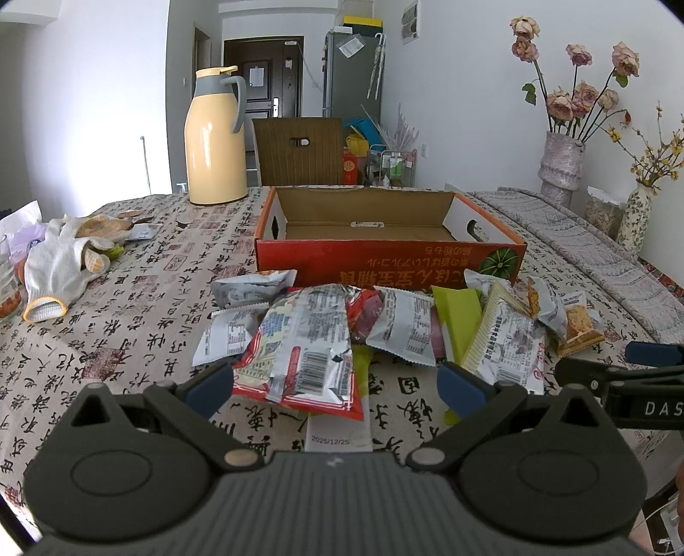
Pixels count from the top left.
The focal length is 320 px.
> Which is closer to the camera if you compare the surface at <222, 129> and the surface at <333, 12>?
surface at <222, 129>
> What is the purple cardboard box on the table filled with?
The cardboard box on the table is red, not purple, and it looks empty.
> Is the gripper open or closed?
It is open
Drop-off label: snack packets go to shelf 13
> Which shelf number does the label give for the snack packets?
The label says the snack packets go to shelf 13.
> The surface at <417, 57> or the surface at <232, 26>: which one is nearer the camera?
surface at <417, 57>
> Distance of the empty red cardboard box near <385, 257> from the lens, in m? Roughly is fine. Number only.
0.3
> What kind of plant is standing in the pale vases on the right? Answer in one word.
Flowers
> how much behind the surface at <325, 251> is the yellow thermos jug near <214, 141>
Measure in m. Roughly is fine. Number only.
0.3
